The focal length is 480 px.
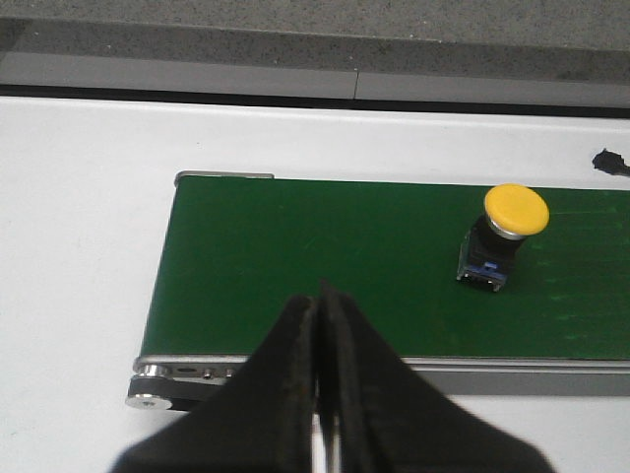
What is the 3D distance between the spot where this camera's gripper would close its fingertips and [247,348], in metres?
0.203

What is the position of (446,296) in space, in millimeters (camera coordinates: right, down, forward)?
(92, 56, 341)

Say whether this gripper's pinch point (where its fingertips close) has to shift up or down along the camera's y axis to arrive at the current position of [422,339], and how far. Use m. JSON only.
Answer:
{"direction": "down", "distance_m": 0.048}

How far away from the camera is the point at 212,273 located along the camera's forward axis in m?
0.340

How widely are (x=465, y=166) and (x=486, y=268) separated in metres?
0.208

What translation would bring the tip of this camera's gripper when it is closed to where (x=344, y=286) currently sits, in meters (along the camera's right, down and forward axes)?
(0.020, 0.016, 0.225)

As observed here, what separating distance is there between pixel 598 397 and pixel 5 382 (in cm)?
44.1

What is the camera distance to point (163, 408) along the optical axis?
0.300 metres

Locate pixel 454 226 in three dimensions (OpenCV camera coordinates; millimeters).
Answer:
(108, 7, 380)

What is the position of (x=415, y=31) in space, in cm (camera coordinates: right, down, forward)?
(10.1, -18.8, 49.5)

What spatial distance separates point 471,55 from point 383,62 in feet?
0.291

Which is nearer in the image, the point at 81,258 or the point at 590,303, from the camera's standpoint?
the point at 590,303

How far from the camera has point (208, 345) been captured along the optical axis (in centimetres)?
30.8

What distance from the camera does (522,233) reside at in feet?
1.016

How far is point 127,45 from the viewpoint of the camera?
0.488m

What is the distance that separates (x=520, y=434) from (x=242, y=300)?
0.224 meters

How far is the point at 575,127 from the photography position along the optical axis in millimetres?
565

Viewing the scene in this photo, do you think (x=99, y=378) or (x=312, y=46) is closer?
(x=99, y=378)

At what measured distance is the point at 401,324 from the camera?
0.326 meters

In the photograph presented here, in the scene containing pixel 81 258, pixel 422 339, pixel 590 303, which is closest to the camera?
pixel 422 339

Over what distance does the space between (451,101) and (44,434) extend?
0.504 m

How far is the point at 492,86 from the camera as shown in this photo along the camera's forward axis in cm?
54.5

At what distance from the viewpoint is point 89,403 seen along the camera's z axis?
347 millimetres

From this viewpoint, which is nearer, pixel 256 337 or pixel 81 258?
pixel 256 337

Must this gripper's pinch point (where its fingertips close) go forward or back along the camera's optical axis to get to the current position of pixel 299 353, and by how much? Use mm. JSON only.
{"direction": "back", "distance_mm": 34}

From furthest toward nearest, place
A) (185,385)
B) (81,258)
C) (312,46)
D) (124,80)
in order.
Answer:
(124,80)
(312,46)
(81,258)
(185,385)

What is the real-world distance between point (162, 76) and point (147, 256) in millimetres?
212
